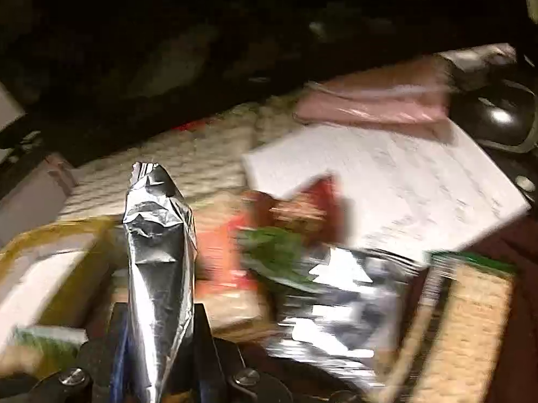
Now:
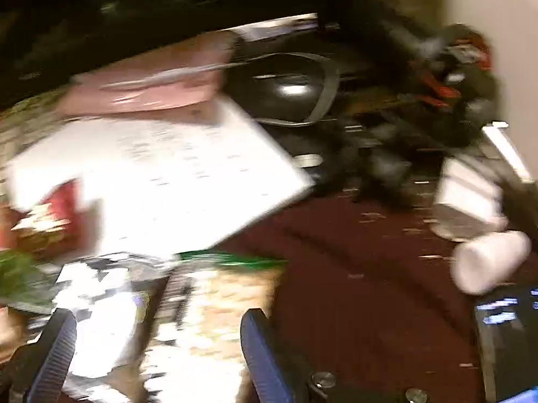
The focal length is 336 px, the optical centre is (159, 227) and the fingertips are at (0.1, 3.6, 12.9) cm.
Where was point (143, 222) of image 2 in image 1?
[391, 223]
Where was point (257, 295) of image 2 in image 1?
[499, 294]
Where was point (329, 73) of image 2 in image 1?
out of view
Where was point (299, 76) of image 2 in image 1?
[515, 105]
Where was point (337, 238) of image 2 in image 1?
out of view
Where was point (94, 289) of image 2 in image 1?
[360, 275]
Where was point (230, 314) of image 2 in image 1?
[480, 308]
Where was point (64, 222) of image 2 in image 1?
[323, 212]
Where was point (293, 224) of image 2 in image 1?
[516, 240]
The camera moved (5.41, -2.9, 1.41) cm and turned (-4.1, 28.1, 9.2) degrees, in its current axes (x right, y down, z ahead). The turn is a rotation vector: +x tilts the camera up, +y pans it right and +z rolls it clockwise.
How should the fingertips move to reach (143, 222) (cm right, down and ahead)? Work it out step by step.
Match in image 1: (391, 223)
Lens distortion: too large to triangulate
Depth by eye ≈ 20.3 cm
Right of the camera = (x - centre x) × depth / focal length = (143 - 159) × 20.3 / 336 = -1.0 cm
Down from the camera = (y - centre y) × depth / focal length = (222 - 227) × 20.3 / 336 = -0.3 cm
Offset = (right, down, depth) - fingertips = (-1.0, -0.3, 20.3) - (0.1, 3.6, 12.9) = (-1.1, -3.9, 7.4) cm
Would closing now pinch that exact spot? no
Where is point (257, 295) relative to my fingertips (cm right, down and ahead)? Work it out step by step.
Match in image 1: (499, 294)
Lens distortion: large, but it mostly cancels out here
Corrected for the turn = (499, 294) rotated by (4.1, -28.1, -9.2) degrees = (265, 226)
Parallax in y = 226 - 295 = -69 px
Pixels from centre = 226 - 227 = -1 px
Depth = (focal length × move down - pixels from centre × move ahead) / parallax = (336 × (-2.9) - (-1) × 1.41) / (-69) = (-974.4 - (-1.41)) / (-69) = -972.99 / (-69) = 14.1 cm
Right of the camera ≈ 4.3 cm
Down from the camera ≈ 3.0 cm
Offset = (right, down, depth) - fingertips = (4.3, 3.0, 14.1) - (0.1, 3.6, 12.9) = (4.2, -0.6, 1.2) cm
Would closing now pinch that exact spot? maybe
